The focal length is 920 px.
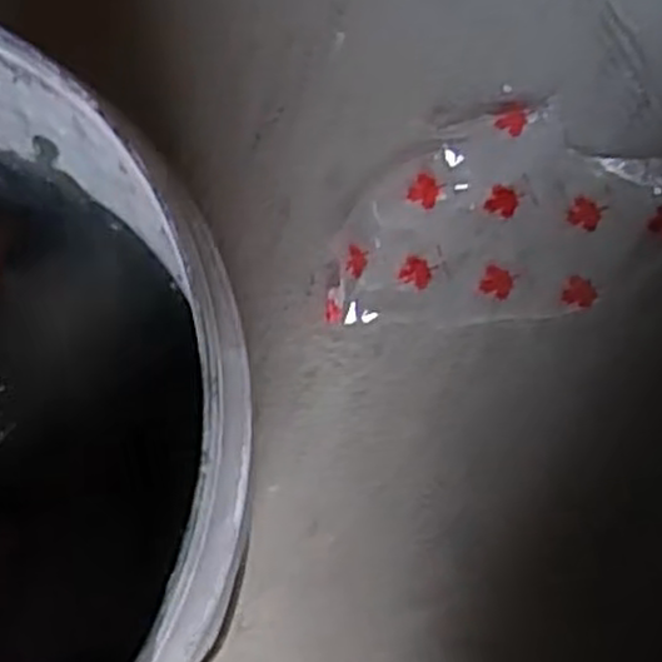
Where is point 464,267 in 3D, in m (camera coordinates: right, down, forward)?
(0.097, -0.046, 0.670)

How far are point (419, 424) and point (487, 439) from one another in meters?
0.047

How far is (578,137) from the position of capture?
2.245ft

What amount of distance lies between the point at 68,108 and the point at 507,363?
0.411 meters

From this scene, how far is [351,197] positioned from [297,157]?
5.4 centimetres

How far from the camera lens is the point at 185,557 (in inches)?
10.23

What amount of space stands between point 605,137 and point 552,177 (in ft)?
0.161

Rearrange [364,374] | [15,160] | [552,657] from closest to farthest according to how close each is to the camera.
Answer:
[15,160] < [552,657] < [364,374]

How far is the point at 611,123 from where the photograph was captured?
0.685 m

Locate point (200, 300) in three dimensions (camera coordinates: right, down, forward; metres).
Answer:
(-0.040, -0.009, 0.281)

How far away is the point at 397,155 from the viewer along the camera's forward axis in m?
0.681

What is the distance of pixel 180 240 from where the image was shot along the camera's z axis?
28.2 centimetres

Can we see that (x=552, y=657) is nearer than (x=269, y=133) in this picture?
Yes

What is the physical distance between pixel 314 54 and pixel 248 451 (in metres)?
0.485

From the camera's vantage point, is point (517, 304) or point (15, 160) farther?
point (517, 304)

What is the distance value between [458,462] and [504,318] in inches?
4.31

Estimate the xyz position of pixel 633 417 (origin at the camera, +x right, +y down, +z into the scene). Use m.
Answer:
(0.205, 0.058, 0.625)

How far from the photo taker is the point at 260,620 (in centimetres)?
61.4

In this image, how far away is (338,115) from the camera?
2.301 ft

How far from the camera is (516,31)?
2.345ft

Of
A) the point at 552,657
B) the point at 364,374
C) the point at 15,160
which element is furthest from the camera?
the point at 364,374

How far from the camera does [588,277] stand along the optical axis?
26.16 inches
